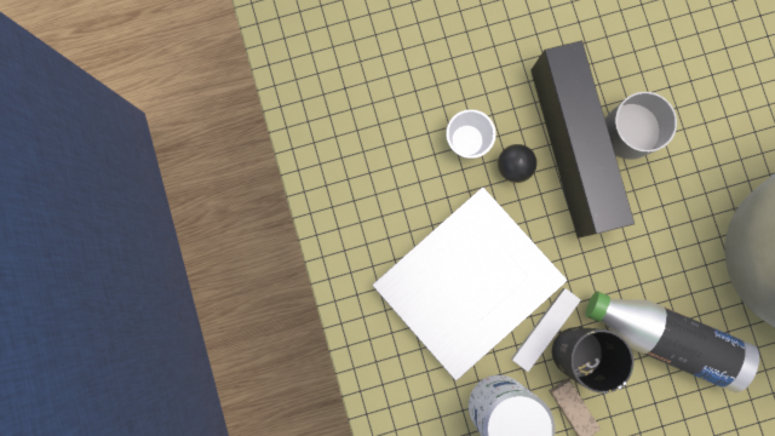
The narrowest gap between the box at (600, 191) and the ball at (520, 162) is 2.6 centimeters.
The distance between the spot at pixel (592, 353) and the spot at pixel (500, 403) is 17.0 centimeters.
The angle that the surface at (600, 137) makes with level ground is 0 deg.
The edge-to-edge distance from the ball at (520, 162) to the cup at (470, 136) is 1.4 centimeters.
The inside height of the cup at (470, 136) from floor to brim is 3.4 centimeters.
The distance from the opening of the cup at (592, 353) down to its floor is 8.5 centimeters.
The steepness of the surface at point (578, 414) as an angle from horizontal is 0 deg.
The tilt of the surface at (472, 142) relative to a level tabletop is 1 deg.
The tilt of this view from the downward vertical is 6 deg.
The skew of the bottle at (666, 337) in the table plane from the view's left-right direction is 23 deg.
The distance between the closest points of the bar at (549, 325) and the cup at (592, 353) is 0.4 centimeters.
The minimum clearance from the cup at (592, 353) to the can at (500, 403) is 4.0 centimeters.
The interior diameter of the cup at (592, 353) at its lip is 5.7 centimeters.
